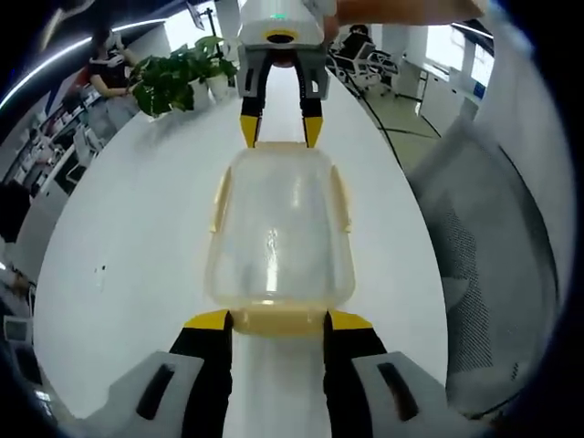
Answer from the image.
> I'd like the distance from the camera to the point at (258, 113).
7.4in
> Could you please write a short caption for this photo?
Yellow-tipped grippers hold a clear plastic container over a white table.
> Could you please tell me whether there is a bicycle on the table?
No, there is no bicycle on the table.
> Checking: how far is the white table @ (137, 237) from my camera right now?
11.2in
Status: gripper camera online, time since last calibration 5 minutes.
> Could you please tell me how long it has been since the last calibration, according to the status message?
5 minutes
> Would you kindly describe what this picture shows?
A wide-angle view of an office shows two grippers with yellow tips at either end of a translucent container above a white table, with green plants, office chairs and a grey mesh-like object around it.
